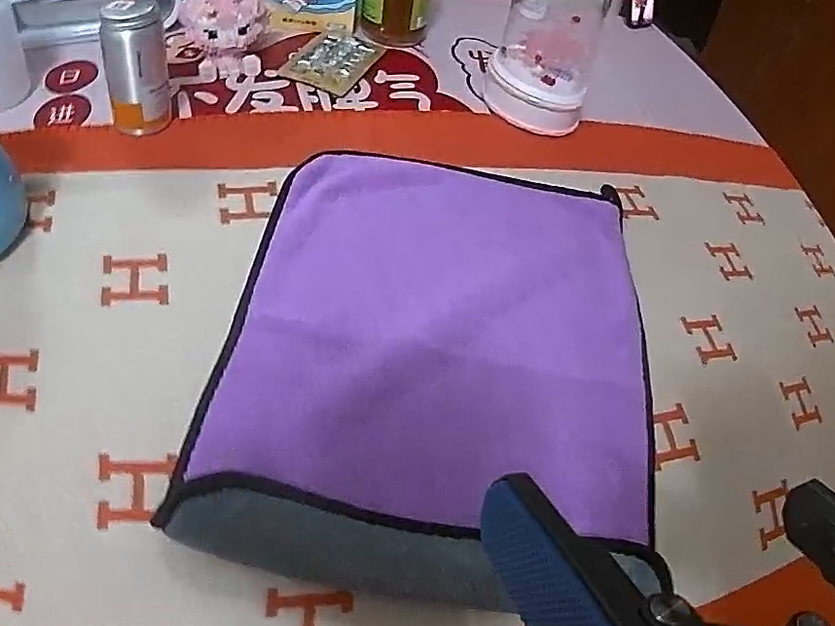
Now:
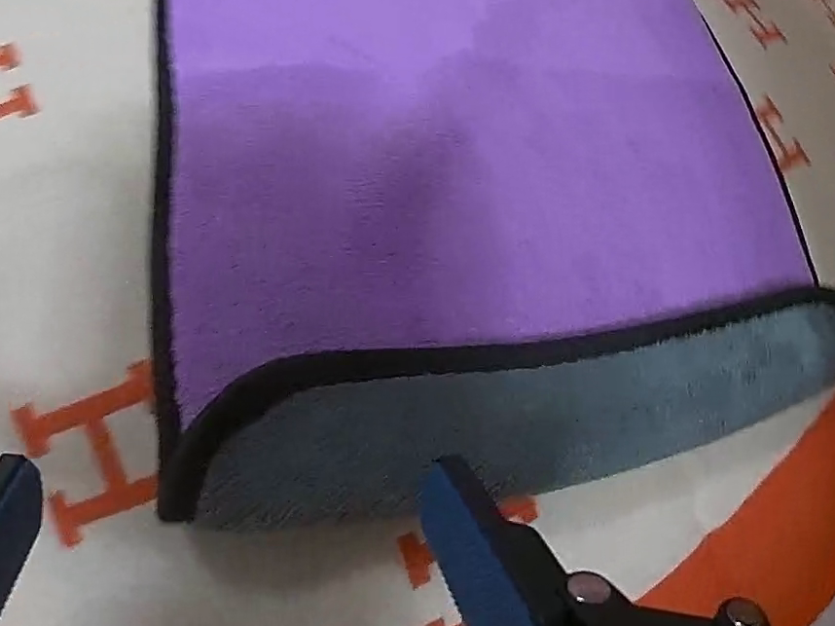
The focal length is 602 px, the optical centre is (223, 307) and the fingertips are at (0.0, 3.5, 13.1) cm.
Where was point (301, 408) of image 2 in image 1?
[226, 497]
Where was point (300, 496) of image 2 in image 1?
[218, 537]
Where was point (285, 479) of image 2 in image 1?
[211, 531]
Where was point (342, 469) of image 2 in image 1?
[241, 537]
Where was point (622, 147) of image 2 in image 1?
[507, 420]
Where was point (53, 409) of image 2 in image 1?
[119, 460]
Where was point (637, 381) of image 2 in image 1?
[437, 553]
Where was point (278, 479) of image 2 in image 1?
[207, 530]
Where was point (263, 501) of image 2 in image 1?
[199, 539]
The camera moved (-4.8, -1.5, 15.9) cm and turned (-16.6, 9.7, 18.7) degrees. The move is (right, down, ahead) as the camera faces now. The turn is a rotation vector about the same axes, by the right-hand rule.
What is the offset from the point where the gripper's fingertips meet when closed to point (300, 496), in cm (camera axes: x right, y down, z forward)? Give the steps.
Match in image 1: (218, 537)
Lens distortion: small
Corrected for the turn = (218, 537) rotated by (16.6, -9.7, -18.7) degrees = (163, 362)
Parallax in x = 163 − 300 = -137 px
Pixels from centre = 163 − 223 = -60 px
Depth = (focal length × move right − pixels from centre × move ahead) / parallax = (602 × (-4.8) − (-60) × 15.9) / (-137) = (-2889.6 − (-954)) / (-137) = -1935.6 / (-137) = 14.1 cm
Right of the camera ≈ 1.9 cm
Down from the camera ≈ 4.6 cm
Offset = (right, down, depth) − fingertips = (1.9, 4.6, 14.1) − (0.0, 3.5, 13.1) = (1.9, 1.1, 1.0) cm
Would the fingertips close on that exact spot? maybe
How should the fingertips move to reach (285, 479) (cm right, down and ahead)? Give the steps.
Match in image 1: (211, 531)
Lens distortion: small
Corrected for the turn = (211, 531) rotated by (16.6, -9.7, -18.7) degrees = (155, 359)
Parallax in x = 155 − 285 = -130 px
Pixels from centre = 155 − 223 = -68 px
Depth = (focal length × move right − pixels from centre × move ahead) / parallax = (602 × (-4.8) − (-68) × 15.9) / (-130) = (-2889.6 − (-1081.2)) / (-130) = -1808.4 / (-130) = 13.9 cm
Right of the camera = (x − centre x) × depth / focal length = (285 − 223) × 13.9 / 602 = 1.4 cm
Down from the camera = (y − centre y) × depth / focal length = (479 − 307) × 13.9 / 602 = 4.0 cm
Offset = (right, down, depth) − fingertips = (1.4, 4.0, 13.9) − (0.0, 3.5, 13.1) = (1.4, 0.5, 0.8) cm
Would the fingertips close on that exact spot? maybe
